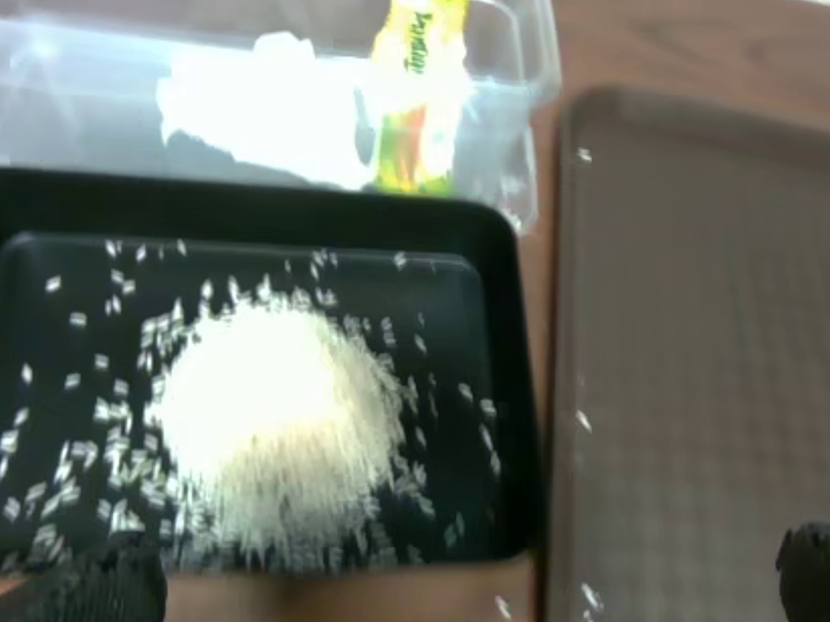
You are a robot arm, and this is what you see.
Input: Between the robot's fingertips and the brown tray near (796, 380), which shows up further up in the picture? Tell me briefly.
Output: The brown tray near (796, 380) is further up in the picture.
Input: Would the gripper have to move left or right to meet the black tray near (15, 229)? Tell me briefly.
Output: Hmm, left.
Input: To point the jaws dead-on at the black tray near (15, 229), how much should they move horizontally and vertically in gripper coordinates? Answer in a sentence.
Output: The in-plane displacement from the gripper axis to the black tray near (15, 229) amounts to 0.230 meters left and 0.027 meters down.
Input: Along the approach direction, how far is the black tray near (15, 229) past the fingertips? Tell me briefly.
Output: Still 0.248 meters.
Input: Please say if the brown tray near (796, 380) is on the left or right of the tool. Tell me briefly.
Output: Right, as far as I can tell.
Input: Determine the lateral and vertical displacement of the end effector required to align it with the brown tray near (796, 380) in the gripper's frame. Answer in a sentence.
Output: The gripper should go 0.190 meters right and 0.119 meters down.
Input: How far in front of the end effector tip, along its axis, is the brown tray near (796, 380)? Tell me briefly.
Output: The brown tray near (796, 380): 0.255 meters.
